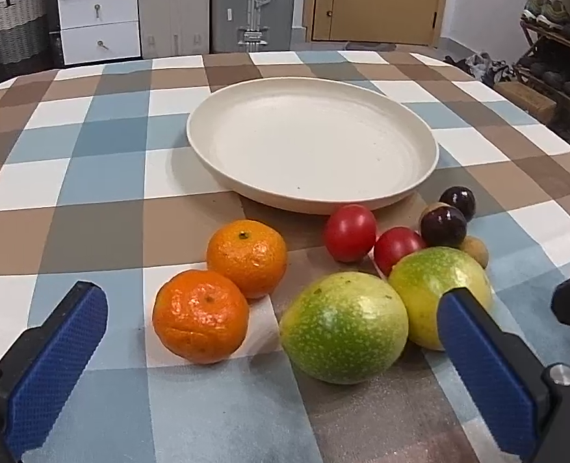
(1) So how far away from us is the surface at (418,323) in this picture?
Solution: 7.6 inches
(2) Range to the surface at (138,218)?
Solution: 11.0 inches
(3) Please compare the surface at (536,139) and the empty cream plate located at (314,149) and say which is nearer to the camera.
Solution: The empty cream plate located at (314,149)
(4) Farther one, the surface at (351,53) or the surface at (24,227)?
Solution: The surface at (351,53)
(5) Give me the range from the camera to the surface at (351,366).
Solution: 6.7 inches
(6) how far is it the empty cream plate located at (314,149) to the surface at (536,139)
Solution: 11.9 inches
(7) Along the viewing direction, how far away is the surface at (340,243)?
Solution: 9.8 inches
